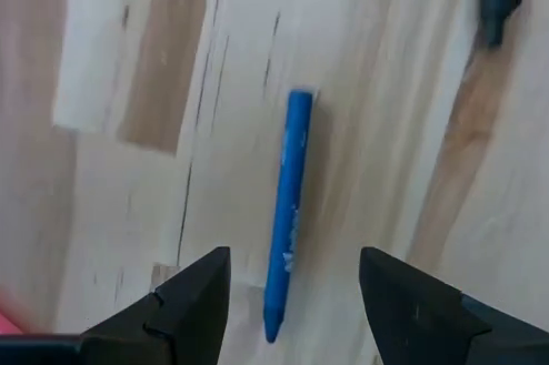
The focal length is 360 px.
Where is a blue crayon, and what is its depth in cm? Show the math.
Position in the image: (289, 200)
Edges: (270, 342), (301, 90)
Apparent size = sqrt((301 - 270)^2 + (342 - 90)^2) = 254 px
True size ≈ 8.9 cm
Depth = focal length * true size / apparent size = 360 * 8.9 / 254 = 12.6 cm
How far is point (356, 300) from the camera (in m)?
0.134
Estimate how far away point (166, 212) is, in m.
0.129
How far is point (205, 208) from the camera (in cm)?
12.8
